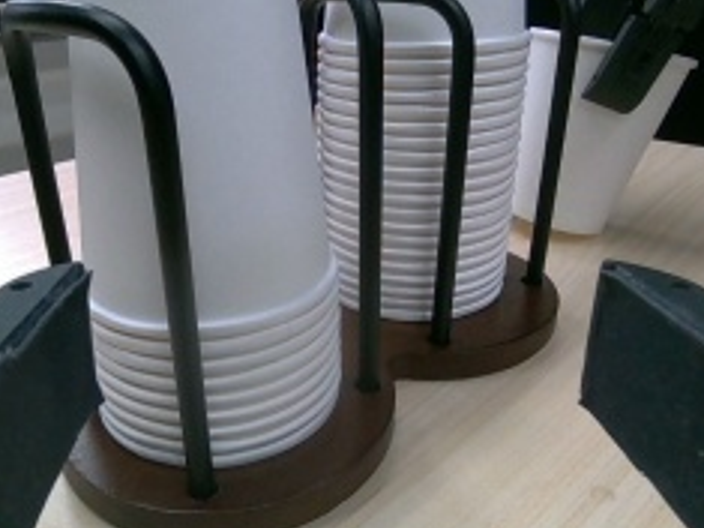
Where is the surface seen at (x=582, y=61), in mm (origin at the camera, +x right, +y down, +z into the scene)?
(104, -92, 309)

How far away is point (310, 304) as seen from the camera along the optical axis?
171mm

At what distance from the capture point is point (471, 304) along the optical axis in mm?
250

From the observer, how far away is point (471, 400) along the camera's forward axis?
224 mm

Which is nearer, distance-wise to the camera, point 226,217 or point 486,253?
point 226,217

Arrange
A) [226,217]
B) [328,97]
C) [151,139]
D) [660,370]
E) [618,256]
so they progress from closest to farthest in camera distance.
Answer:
[660,370] < [151,139] < [226,217] < [328,97] < [618,256]

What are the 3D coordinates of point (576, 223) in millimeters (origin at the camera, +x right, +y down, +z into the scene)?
(112, -20, 342)

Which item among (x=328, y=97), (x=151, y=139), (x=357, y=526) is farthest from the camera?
(x=328, y=97)

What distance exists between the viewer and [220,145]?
0.145 meters

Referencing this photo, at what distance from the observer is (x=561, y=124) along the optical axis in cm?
25.1

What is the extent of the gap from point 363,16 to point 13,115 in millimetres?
1591

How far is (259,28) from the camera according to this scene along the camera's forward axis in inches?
5.65

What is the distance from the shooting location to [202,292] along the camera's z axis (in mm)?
155

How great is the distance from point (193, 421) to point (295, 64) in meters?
0.090

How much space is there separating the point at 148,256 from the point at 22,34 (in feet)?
0.203

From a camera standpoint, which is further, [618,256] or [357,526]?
[618,256]

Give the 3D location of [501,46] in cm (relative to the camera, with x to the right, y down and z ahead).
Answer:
(4.7, -6.9, 21.3)

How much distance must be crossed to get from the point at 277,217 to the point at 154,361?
0.049 m

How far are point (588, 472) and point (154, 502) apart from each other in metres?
0.122

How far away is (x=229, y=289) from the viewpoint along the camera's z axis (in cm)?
15.6

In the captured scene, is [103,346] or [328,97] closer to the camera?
[103,346]

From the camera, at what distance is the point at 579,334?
10.42 inches

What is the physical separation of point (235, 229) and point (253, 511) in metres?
0.071
